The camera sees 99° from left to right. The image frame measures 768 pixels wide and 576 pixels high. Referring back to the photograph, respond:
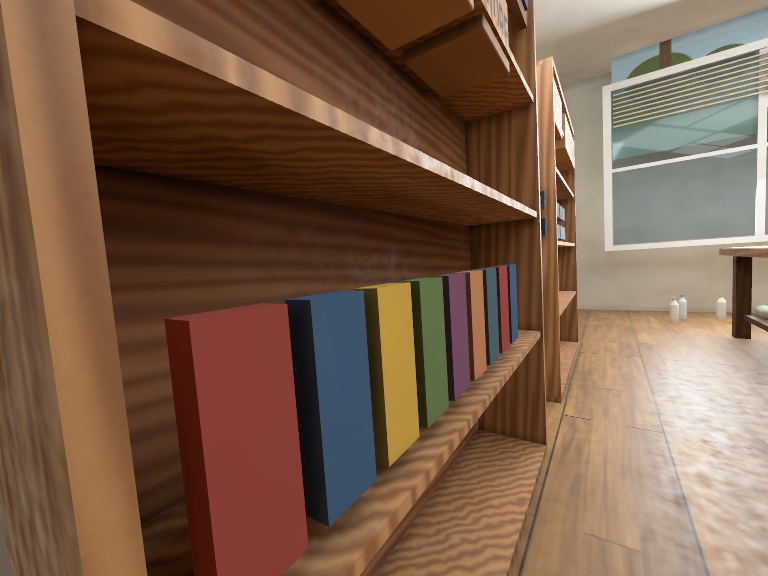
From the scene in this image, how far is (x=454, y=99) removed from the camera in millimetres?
1182

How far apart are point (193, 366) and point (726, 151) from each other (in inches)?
196.98

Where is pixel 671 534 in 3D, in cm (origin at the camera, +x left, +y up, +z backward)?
(-80.9, -69.4, -92.7)

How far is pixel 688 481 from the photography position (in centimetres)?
112.9

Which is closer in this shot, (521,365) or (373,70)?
(373,70)

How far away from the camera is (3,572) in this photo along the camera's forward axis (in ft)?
1.90

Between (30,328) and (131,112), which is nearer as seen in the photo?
(30,328)

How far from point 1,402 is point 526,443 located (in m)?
1.53

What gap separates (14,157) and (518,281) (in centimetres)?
138.7

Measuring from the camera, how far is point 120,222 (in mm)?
405

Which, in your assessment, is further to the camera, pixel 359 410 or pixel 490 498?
pixel 490 498

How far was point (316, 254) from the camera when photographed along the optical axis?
0.68 meters

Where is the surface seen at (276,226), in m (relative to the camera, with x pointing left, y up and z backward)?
(0.195, 0.111, -0.597)

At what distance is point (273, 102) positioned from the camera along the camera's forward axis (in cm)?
27.1

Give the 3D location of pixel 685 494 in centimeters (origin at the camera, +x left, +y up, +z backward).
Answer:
(-98.0, -67.2, -107.2)

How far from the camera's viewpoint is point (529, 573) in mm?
841

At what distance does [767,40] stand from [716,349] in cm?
309.6

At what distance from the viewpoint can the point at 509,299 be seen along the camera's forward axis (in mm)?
1043

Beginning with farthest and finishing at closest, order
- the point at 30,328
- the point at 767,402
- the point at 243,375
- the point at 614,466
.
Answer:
1. the point at 767,402
2. the point at 614,466
3. the point at 243,375
4. the point at 30,328

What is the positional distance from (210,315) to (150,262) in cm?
24.1

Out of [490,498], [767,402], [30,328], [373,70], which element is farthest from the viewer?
[767,402]

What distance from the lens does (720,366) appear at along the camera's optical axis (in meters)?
2.15

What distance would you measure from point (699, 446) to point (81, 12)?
1.98 metres
